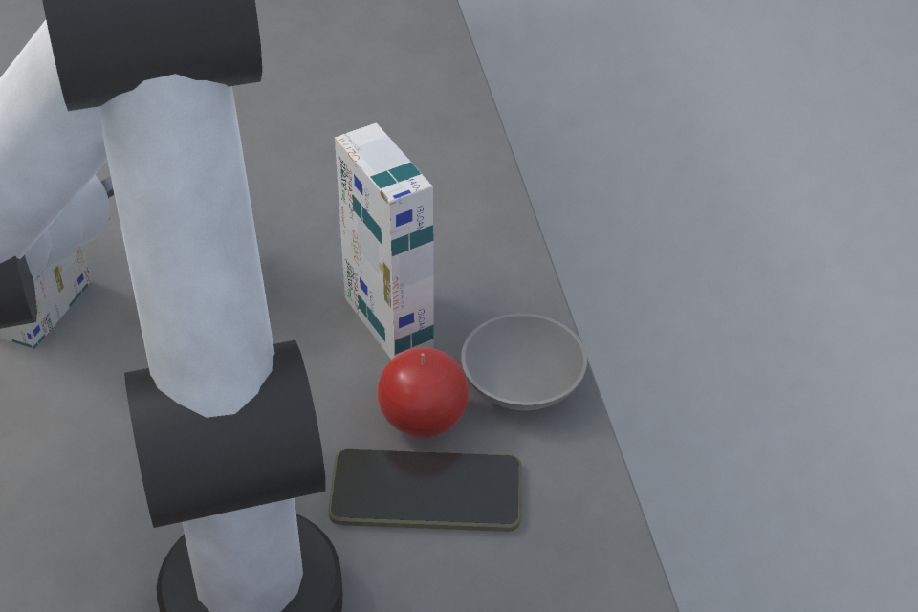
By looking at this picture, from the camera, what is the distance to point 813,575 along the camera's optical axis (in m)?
1.82

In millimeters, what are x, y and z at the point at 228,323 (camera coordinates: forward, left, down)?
(809, 133, 10)

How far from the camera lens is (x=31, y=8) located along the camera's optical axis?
1552mm

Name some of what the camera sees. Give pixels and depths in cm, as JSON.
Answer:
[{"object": "bowl", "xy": [523, 360], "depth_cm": 117.2}]

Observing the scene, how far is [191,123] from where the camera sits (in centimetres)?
76.1

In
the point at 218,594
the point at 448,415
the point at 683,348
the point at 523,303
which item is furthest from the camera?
the point at 683,348

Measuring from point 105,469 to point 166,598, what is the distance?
0.16 meters

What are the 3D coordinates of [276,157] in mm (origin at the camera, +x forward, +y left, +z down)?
(1369, 177, -144)

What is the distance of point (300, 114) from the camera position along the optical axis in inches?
55.84

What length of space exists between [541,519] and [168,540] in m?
0.28

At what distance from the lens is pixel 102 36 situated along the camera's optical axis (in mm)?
721

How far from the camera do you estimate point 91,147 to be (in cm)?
79.3

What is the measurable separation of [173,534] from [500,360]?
30.3 cm

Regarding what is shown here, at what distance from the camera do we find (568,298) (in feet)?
7.16

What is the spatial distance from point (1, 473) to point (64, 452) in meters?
0.05

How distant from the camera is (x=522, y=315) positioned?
1.17 m

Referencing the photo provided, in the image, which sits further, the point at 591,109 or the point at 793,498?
the point at 591,109

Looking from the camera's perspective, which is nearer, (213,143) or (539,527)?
(213,143)
